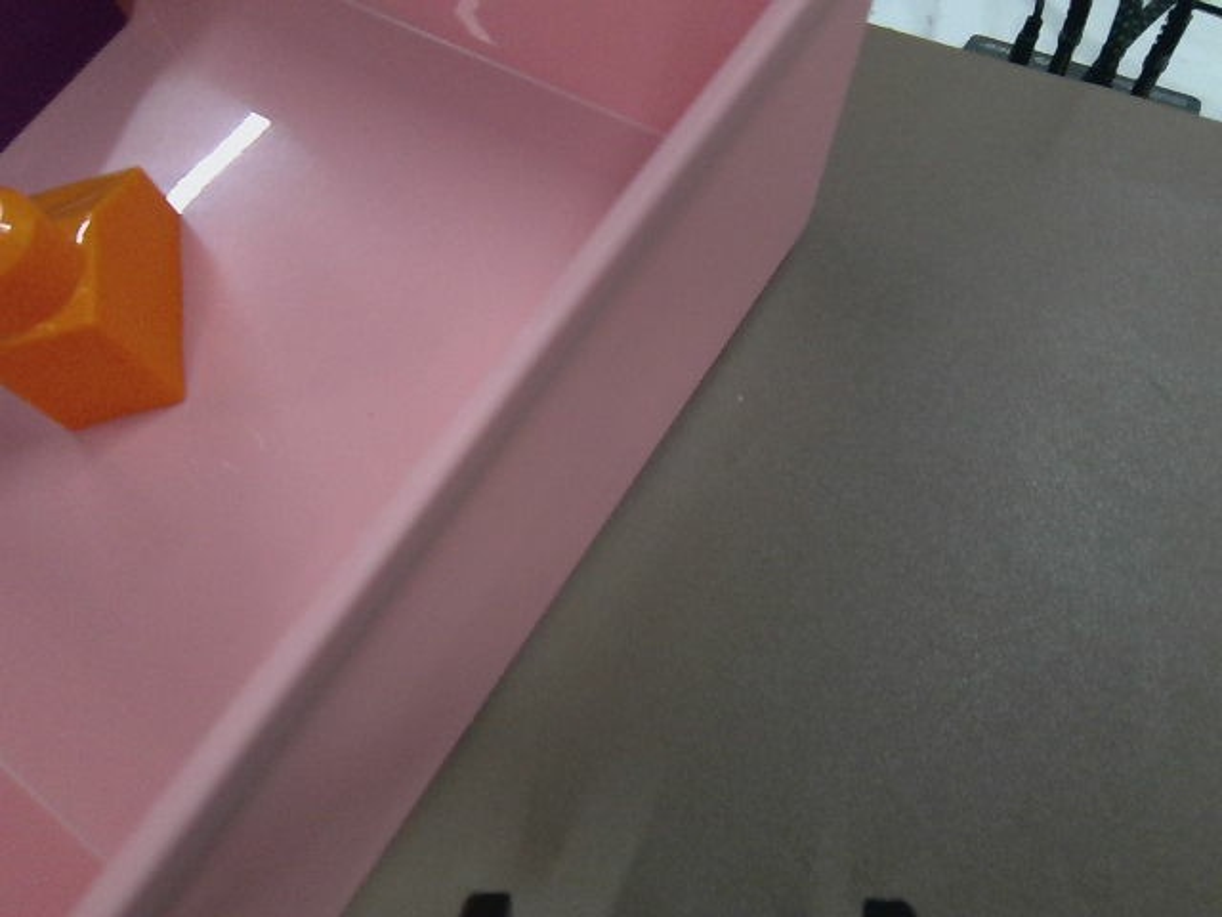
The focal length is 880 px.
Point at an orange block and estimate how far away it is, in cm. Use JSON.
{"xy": [90, 262], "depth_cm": 19.8}
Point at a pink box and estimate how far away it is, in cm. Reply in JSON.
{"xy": [485, 228], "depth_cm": 23.9}
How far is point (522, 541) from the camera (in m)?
0.148
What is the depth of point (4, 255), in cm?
17.9
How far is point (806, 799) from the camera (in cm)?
17.8
